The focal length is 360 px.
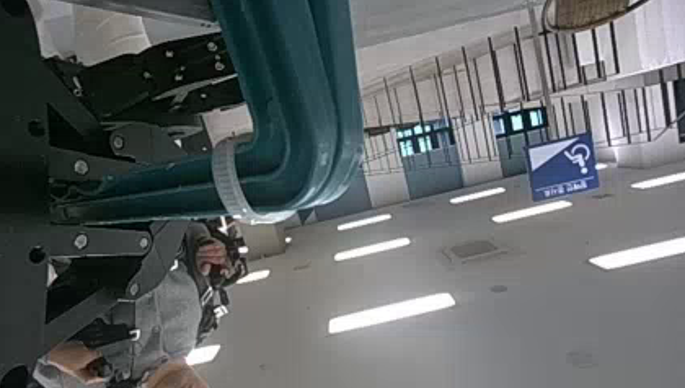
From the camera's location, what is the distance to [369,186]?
820.4 centimetres

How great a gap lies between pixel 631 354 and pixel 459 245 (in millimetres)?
2652

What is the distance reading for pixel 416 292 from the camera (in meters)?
3.85

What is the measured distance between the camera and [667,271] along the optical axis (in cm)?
293.3

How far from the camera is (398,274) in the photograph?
14.704ft

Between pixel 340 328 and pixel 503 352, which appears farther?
pixel 340 328

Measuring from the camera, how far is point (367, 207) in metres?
8.28

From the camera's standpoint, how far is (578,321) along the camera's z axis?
2.64 m

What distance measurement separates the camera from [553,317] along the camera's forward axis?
2778 millimetres

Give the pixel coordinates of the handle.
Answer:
(292, 97)

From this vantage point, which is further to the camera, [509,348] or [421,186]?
[421,186]

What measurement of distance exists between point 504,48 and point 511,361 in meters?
3.59

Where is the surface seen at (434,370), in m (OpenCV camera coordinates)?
(0.682, 1.315, 2.585)

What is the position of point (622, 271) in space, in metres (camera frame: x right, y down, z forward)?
(2.514, 0.700, 3.119)

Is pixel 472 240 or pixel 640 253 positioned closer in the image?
pixel 640 253

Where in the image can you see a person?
(178, 308)

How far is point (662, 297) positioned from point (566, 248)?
4.112 feet

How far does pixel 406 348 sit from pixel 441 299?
796mm

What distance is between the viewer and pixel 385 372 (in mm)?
2731
